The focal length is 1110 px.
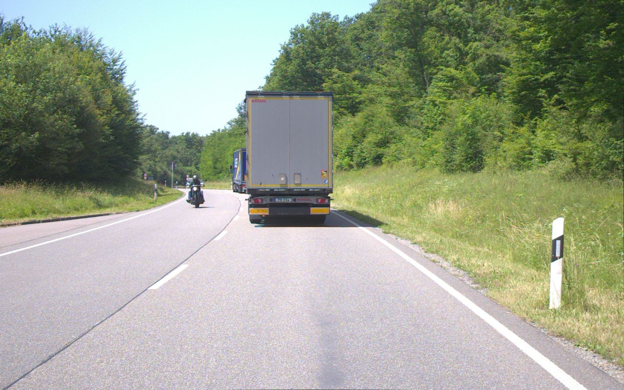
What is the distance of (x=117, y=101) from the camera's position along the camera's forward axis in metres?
79.4

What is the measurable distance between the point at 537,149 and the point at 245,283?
30948 millimetres

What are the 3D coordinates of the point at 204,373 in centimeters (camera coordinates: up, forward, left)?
(-141, 866, 82)

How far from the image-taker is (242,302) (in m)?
13.4

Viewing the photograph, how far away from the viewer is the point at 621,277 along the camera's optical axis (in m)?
15.6

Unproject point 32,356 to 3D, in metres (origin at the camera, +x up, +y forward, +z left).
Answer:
(-1.38, 9.39, 2.34)

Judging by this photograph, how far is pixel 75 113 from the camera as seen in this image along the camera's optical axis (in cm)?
5794

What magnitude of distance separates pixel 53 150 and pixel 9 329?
5666 cm

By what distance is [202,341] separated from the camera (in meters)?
10.3

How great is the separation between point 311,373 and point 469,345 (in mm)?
2119

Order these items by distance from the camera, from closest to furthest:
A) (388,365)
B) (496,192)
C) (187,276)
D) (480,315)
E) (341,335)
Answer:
(388,365), (341,335), (480,315), (187,276), (496,192)

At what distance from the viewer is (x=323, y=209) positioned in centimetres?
3198

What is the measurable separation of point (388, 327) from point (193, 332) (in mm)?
1965

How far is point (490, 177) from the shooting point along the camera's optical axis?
163 ft

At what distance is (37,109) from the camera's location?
55.8 meters

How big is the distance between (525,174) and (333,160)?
13.8m

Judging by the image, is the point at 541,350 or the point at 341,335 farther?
the point at 341,335

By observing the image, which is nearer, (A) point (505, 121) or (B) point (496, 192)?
(B) point (496, 192)

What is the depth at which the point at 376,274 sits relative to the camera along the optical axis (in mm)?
17227

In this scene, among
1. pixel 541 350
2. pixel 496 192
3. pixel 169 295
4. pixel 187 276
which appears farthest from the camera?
pixel 496 192

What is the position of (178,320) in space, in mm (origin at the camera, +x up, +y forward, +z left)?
(-1354, 11735, 1386)

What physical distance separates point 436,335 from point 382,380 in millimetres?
2334

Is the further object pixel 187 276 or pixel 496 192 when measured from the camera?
pixel 496 192
